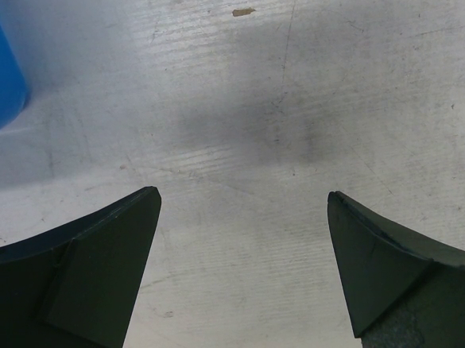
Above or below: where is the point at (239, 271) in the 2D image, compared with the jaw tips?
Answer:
below
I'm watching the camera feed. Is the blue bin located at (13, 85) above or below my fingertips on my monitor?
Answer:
above
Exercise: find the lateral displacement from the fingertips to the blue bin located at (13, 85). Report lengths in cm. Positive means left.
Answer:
12.9
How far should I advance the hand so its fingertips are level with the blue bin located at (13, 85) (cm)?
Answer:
5.8
